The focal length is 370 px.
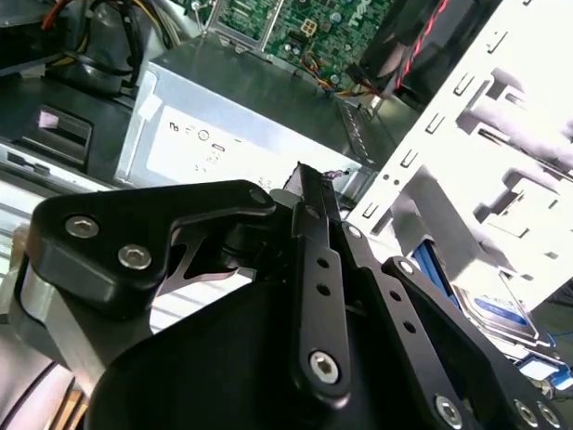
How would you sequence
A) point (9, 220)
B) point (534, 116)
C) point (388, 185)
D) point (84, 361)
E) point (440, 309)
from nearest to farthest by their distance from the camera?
point (84, 361) → point (440, 309) → point (388, 185) → point (534, 116) → point (9, 220)

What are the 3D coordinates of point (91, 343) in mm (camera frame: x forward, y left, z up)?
(65, 35, -23)

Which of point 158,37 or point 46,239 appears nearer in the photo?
point 46,239

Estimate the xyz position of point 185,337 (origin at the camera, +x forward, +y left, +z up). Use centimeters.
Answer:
(6.6, 1.8, -2.2)

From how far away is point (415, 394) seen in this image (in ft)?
0.215

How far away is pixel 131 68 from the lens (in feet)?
1.099

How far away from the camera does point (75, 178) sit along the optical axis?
217 mm

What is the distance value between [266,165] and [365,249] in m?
0.115

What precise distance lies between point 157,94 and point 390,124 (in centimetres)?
15.9

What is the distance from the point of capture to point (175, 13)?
0.993ft

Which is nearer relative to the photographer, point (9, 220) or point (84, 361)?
point (84, 361)

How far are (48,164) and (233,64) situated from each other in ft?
0.449

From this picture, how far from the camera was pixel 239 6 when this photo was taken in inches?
11.50

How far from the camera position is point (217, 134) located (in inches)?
8.24

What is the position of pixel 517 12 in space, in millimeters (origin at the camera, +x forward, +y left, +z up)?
(160, -101, 89)

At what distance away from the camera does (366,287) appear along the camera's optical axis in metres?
0.097

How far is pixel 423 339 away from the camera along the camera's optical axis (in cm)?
8.1

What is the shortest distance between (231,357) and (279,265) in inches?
1.68

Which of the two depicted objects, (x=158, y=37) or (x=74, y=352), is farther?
(x=158, y=37)

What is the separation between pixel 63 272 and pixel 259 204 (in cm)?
5.7

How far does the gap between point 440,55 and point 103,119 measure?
268 millimetres

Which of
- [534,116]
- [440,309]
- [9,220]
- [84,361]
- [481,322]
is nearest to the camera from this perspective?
[84,361]

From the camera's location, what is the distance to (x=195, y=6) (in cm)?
29.6
